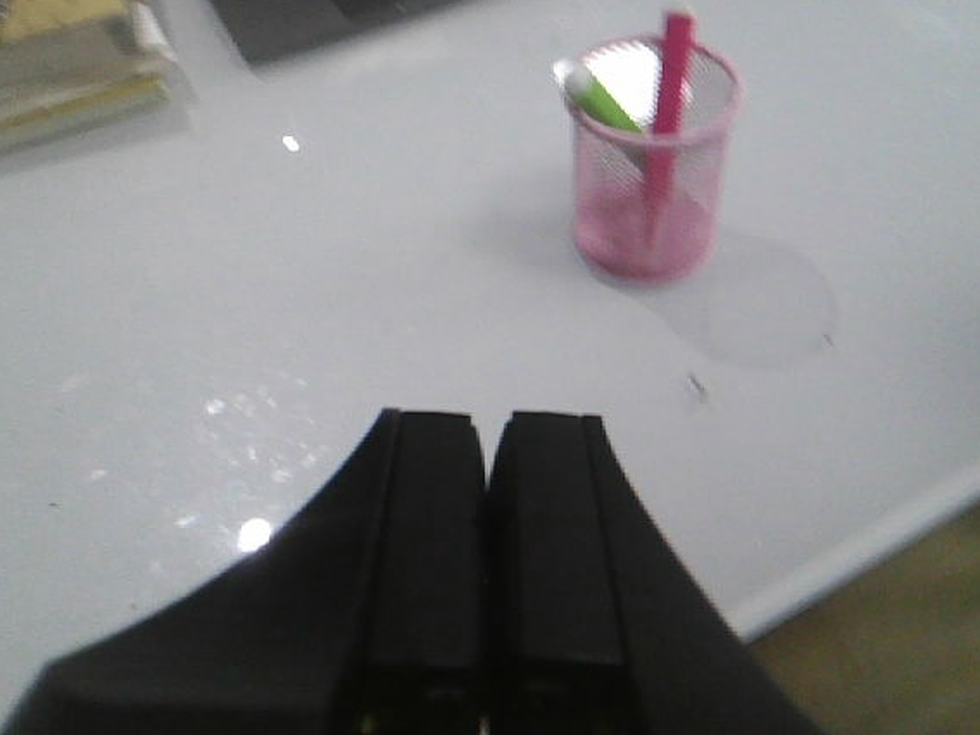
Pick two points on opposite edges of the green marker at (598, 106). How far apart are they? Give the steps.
True size ~ 4.2 cm
Opposite edges: (563, 65), (619, 129)
Size in pixels = sqrt((619 - 563)**2 + (129 - 65)**2) = 85 px
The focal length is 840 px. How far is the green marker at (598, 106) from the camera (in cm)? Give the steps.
Depth = focal length * true size / size in pixels = 840 * 4.2 / 85 = 41.5 cm
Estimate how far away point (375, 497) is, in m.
0.093
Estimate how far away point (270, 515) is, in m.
0.387
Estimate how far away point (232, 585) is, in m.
0.075
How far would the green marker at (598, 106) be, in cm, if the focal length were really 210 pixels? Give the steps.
Depth = focal length * true size / size in pixels = 210 * 4.2 / 85 = 10.4 cm
